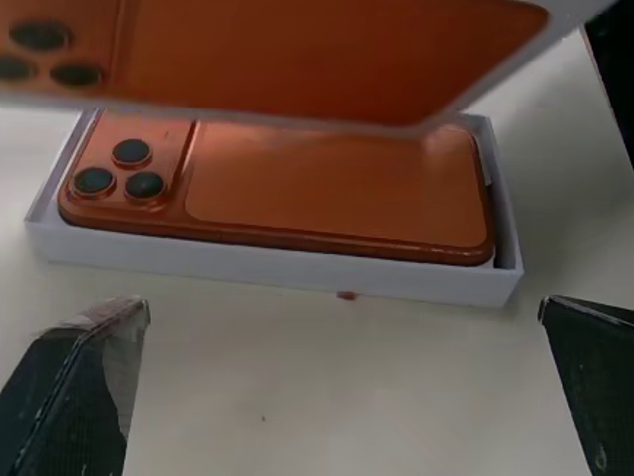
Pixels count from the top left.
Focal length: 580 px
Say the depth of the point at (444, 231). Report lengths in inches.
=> 8.0 inches
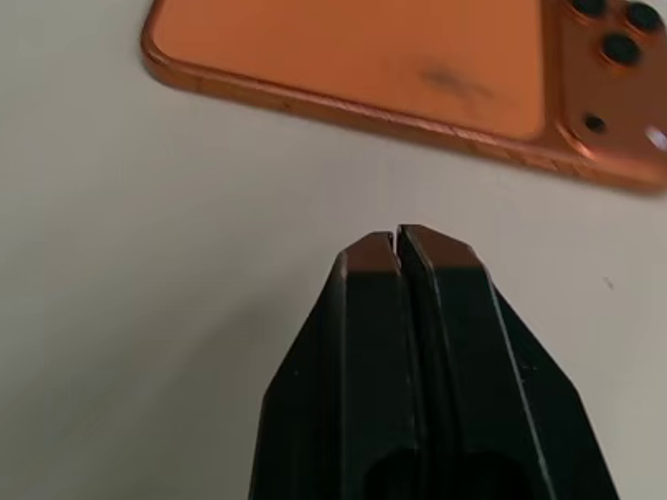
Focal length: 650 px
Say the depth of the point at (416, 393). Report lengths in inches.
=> 2.5 inches
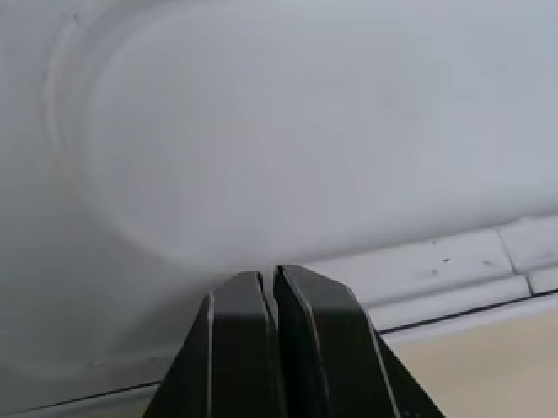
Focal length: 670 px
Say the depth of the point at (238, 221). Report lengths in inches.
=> 4.2 inches
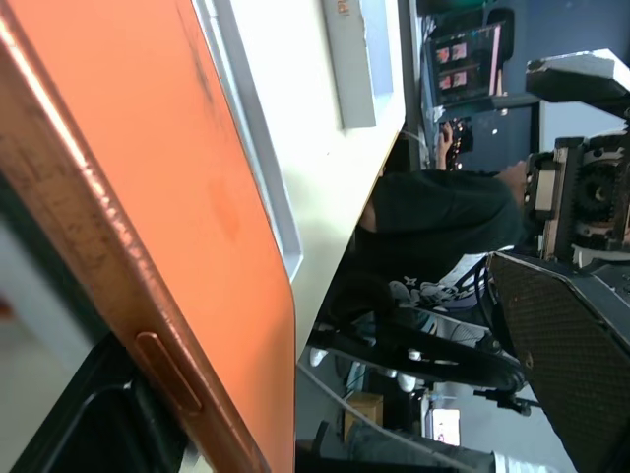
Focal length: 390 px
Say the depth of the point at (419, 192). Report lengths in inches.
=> 37.1 inches
